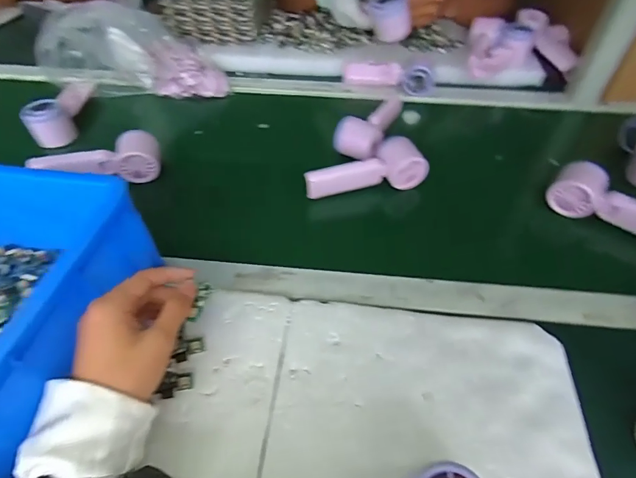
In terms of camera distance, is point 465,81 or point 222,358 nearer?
point 222,358

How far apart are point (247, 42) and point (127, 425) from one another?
0.727m

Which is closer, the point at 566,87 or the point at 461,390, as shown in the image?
the point at 461,390

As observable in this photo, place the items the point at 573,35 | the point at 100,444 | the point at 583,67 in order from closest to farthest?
the point at 100,444 < the point at 583,67 < the point at 573,35

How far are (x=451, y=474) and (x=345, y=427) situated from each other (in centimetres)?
9.8

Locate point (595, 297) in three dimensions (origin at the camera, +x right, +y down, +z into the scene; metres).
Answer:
(0.315, 0.066, 0.449)

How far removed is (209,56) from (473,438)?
0.746m

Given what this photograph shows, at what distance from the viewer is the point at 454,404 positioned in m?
0.362

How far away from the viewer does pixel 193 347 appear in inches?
14.88

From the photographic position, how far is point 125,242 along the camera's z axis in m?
0.372

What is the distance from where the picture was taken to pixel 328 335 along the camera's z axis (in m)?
0.400

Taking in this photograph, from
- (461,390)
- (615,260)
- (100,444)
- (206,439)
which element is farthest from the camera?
(615,260)

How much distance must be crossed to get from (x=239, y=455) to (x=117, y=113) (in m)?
0.647

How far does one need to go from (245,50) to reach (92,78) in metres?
0.283

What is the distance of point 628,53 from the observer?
625 mm

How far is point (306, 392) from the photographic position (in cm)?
36.3

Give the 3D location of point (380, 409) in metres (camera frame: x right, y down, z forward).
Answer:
(0.055, 0.149, 0.346)

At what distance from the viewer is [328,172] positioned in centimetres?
51.7

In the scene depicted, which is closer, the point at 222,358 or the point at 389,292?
the point at 222,358

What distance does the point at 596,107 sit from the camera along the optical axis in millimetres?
678

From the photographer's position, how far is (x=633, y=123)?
1.954ft

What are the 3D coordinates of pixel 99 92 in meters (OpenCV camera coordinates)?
(-0.389, -0.261, 0.703)

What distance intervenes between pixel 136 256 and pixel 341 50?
568 millimetres
